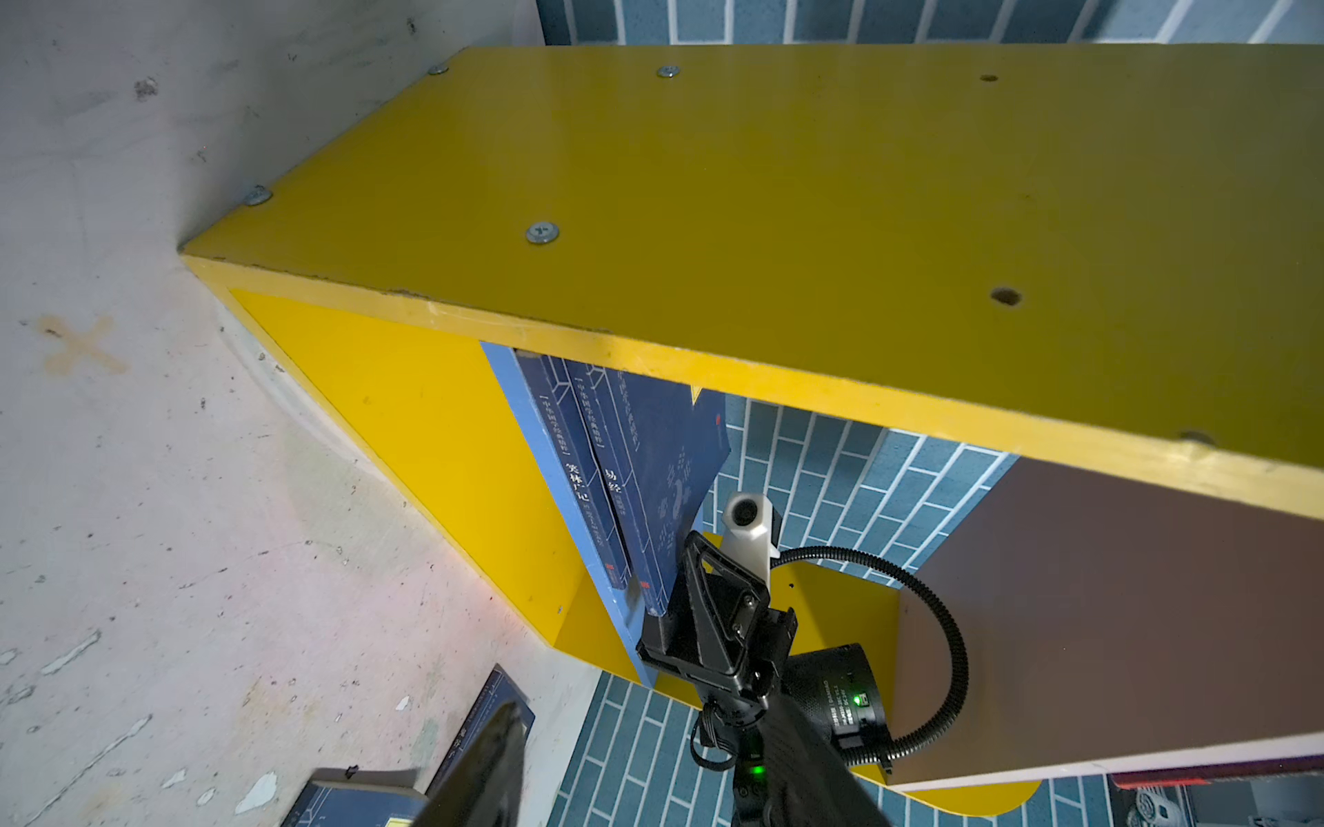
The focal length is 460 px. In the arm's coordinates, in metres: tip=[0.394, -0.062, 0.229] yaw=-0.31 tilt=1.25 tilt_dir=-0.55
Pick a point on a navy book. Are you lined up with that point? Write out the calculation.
Navy book: at (545, 371)
Where the gripper would land, going straight down: (23, 468)
Error right in the image ≈ 0.070 m
Error up in the image ≈ 0.022 m
Image right, in the arm's axes = (cos(yaw), sin(yaw)) = (cos(-0.31), sin(-0.31)) = (0.952, -0.305)
Image up, in the arm's axes = (-sin(yaw), cos(yaw)) = (0.305, 0.952)
Move = error right · image right + error up · image up = 0.070 · (0.952, -0.305) + 0.022 · (0.305, 0.952) = (0.073, 0.000) m
New position = tip + move = (0.394, -0.062) + (0.073, 0.000) = (0.467, -0.062) m
Length of the move = √(0.073² + 0.000²) = 0.073 m
Lined up (within 0.02 m)? 0.073 ≥ 0.02, so no
